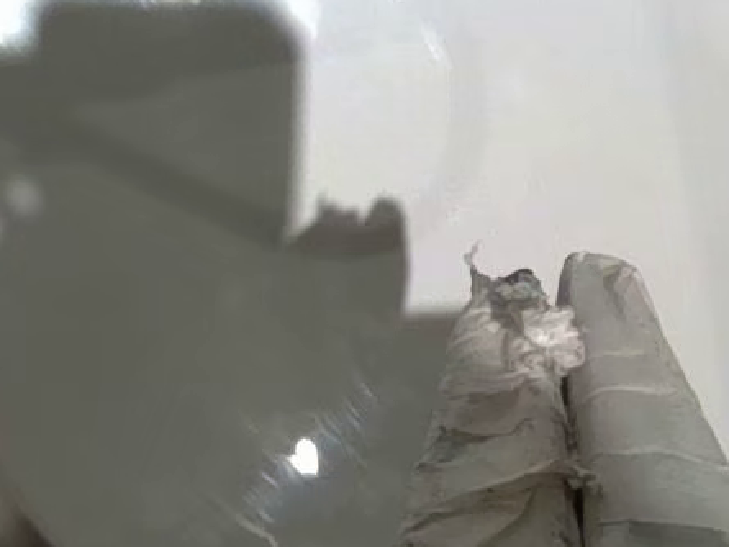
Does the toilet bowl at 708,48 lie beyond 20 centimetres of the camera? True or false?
True
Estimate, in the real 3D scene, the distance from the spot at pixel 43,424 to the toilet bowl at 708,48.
18.5 centimetres
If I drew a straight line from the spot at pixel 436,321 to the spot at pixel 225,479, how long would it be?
6.5 centimetres
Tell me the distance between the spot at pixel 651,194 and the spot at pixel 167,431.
13.5 centimetres
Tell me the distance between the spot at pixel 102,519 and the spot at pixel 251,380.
4.8 centimetres
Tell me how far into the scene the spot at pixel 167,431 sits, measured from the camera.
25.5 centimetres
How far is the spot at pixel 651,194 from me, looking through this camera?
27.1 centimetres
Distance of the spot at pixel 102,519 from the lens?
25.4 centimetres
